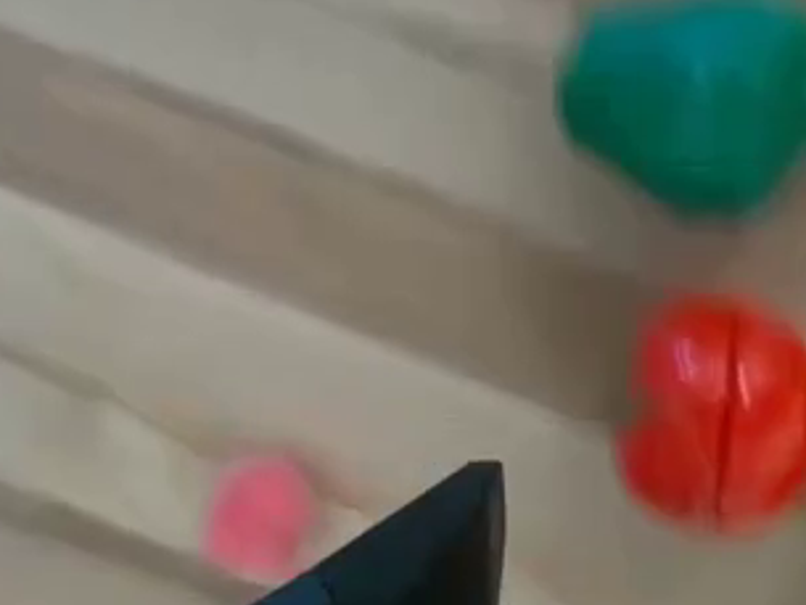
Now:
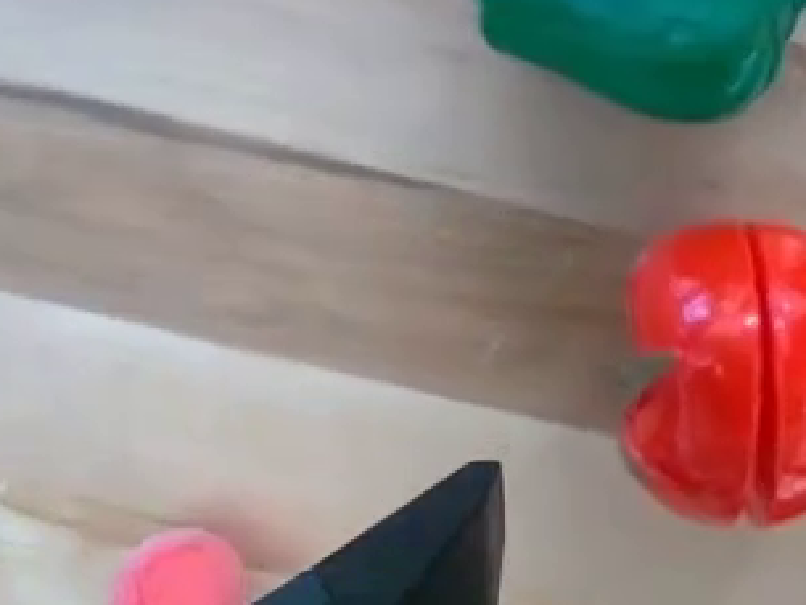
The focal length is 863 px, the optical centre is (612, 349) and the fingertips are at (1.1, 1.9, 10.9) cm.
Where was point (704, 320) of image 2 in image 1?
[691, 374]
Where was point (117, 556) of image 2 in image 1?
[215, 469]
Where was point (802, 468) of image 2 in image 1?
[744, 499]
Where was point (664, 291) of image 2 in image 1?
[664, 347]
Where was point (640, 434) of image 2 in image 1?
[628, 450]
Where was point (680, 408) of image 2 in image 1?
[661, 436]
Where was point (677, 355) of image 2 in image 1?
[666, 396]
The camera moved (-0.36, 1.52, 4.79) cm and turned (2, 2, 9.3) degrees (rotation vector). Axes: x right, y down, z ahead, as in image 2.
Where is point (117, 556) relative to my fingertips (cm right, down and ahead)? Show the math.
In image 1: (215, 469)
Lens distortion: small
Without the rotation = (215, 469) rotated by (-2, -2, -9.3) degrees = (203, 569)
Shift in x = 203 - 117 = 86 px
Pixels from centre = 203 - 612 = -409 px
Depth = (focal length · move right - pixels from centre · move ahead) / shift = (863 · (-0.36) - (-409) · 4.79) / 86 = (-310.68 - (-1959.11)) / 86 = 1648.43 / 86 = 19.2 cm
Right of the camera = (x - centre x) · depth / focal length = (117 - 612) · 19.2 / 863 = -11.0 cm
Down from the camera = (y - centre y) · depth / focal length = (556 - 349) · 19.2 / 863 = 4.6 cm
Offset = (right, down, depth) - fingertips = (-11.0, 4.6, 19.2) - (1.1, 1.9, 10.9) = (-12.1, 2.7, 8.3) cm
Between the fingers? no
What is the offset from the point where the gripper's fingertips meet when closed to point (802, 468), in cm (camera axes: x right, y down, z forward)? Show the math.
In image 1: (744, 499)
Lens distortion: small
Without the rotation = (744, 499) rotated by (-2, -2, -9.3) degrees = (739, 508)
Shift in x = 739 - 802 = -63 px
Pixels from centre = 739 - 612 = 127 px
Depth = (focal length · move right - pixels from centre · move ahead) / shift = (863 · (-0.36) - 127 · 4.79) / (-63) = (-310.68 - 608.33) / (-63) = -919.01 / (-63) = 14.6 cm
Right of the camera = (x - centre x) · depth / focal length = (802 - 612) · 14.6 / 863 = 3.2 cm
Down from the camera = (y - centre y) · depth / focal length = (468 - 349) · 14.6 / 863 = 2.0 cm
Offset = (right, down, depth) - fingertips = (3.2, 2.0, 14.6) - (1.1, 1.9, 10.9) = (2.1, 0.1, 3.7) cm
Between the fingers? no
